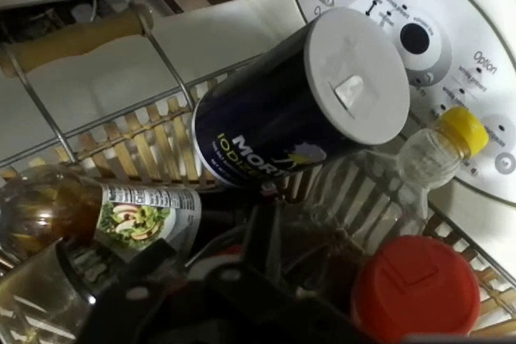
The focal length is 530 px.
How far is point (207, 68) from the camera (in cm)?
56.2
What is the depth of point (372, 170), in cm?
35.5
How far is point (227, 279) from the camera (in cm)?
11.4
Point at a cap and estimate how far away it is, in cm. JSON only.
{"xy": [416, 287], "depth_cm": 27.5}
